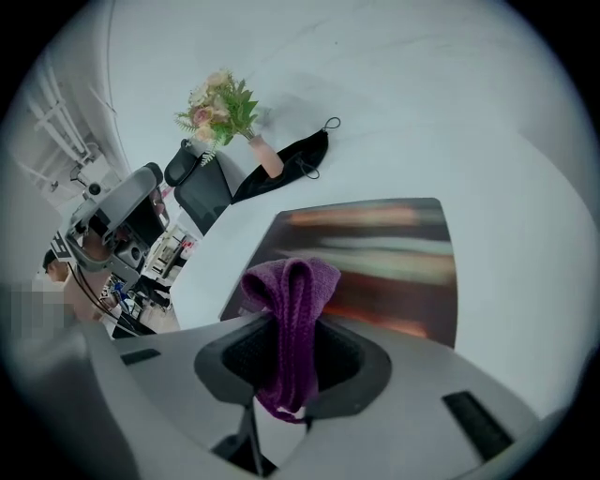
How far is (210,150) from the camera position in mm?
237

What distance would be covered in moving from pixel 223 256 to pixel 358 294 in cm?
26.5

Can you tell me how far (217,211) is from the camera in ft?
2.540

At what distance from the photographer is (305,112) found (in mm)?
333

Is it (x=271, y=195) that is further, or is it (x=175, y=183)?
(x=175, y=183)

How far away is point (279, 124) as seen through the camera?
387 millimetres

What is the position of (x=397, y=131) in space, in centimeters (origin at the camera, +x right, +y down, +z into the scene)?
(23.9, -26.5, 25.4)

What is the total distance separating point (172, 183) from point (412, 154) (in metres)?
1.146

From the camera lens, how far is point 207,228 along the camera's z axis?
879 mm

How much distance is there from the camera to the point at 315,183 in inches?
10.57

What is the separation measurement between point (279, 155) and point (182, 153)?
62.1 centimetres

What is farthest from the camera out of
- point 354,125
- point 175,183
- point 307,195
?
point 175,183

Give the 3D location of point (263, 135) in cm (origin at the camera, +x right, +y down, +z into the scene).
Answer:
(-12.8, -38.0, 43.8)

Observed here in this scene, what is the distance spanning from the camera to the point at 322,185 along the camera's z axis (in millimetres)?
250

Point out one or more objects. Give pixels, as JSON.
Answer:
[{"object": "purple cloth", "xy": [292, 285]}]

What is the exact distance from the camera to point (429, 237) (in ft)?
0.337

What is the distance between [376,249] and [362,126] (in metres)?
0.382

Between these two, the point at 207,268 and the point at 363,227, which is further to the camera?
the point at 207,268
